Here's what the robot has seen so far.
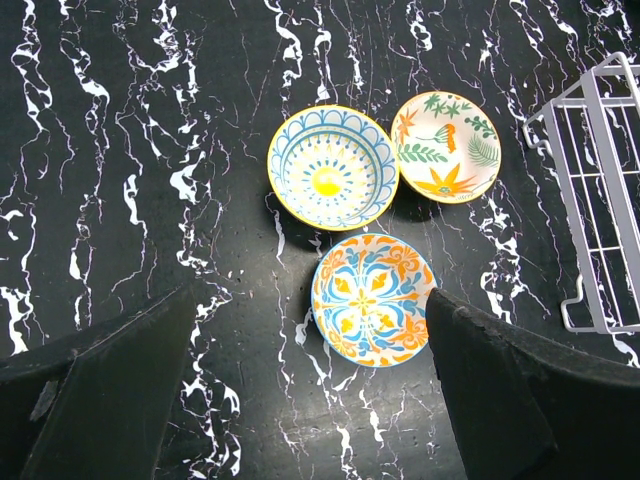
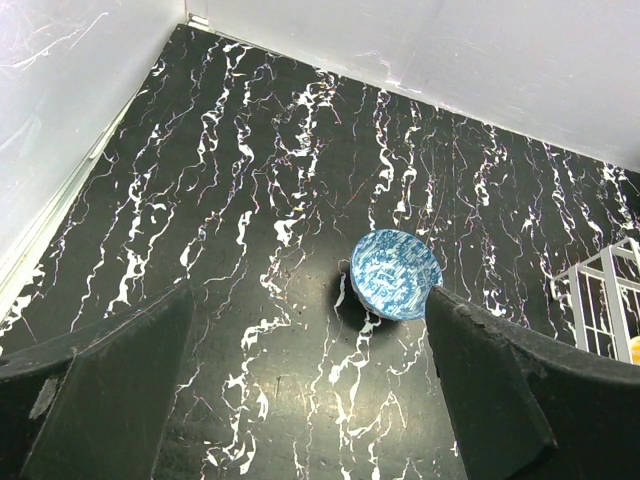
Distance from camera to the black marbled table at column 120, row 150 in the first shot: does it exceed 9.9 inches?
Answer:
yes
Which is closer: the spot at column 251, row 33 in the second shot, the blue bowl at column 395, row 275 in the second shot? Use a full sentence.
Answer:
In the depth comparison of the spot at column 251, row 33 in the second shot and the blue bowl at column 395, row 275 in the second shot, the closer one is the blue bowl at column 395, row 275 in the second shot.
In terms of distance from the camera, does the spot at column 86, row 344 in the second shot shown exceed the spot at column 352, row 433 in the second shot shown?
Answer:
no
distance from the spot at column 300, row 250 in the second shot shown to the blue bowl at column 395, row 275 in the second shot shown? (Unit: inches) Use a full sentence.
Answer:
The Euclidean distance from the spot at column 300, row 250 in the second shot shown to the blue bowl at column 395, row 275 in the second shot shown measures 5.1 inches.
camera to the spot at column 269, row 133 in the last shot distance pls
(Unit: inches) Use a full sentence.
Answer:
In camera coordinates, the spot at column 269, row 133 in the last shot has a depth of 23.4 inches.
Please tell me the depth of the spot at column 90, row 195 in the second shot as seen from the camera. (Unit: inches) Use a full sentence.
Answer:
The camera is separated from the spot at column 90, row 195 in the second shot by 18.9 inches.
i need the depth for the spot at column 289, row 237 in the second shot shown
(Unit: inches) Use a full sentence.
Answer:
Seen from the camera, the spot at column 289, row 237 in the second shot shown lies at a depth of 20.4 inches.
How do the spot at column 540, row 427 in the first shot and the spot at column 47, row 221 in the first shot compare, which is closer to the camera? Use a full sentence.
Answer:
The spot at column 540, row 427 in the first shot and the spot at column 47, row 221 in the first shot differ in depth, and the closer of them is the spot at column 540, row 427 in the first shot.
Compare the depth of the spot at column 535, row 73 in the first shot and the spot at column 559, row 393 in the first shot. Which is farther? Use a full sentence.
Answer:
Of the spot at column 535, row 73 in the first shot and the spot at column 559, row 393 in the first shot, the one sitting further away is the spot at column 535, row 73 in the first shot.
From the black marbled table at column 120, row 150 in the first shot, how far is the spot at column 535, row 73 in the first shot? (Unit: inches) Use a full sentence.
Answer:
The segment joining the black marbled table at column 120, row 150 in the first shot and the spot at column 535, row 73 in the first shot has a length of 20.3 inches.
